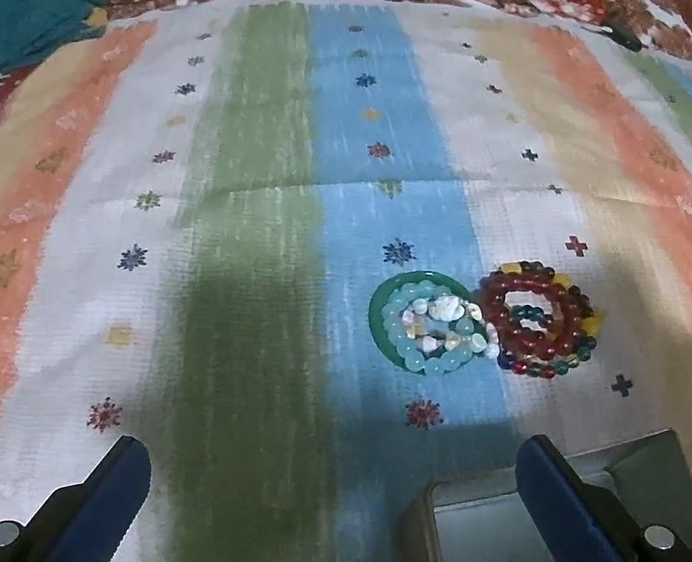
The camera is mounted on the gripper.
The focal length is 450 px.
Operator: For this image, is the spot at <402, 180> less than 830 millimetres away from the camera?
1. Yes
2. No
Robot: 1
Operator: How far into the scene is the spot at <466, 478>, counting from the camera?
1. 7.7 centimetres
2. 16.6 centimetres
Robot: 2
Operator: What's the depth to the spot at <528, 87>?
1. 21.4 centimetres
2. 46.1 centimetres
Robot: 2
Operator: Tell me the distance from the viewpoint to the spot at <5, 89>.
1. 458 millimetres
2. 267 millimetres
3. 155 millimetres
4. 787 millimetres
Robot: 1
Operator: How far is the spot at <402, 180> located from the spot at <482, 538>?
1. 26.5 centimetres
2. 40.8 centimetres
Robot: 1
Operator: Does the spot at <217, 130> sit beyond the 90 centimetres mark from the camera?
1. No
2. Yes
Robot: 1
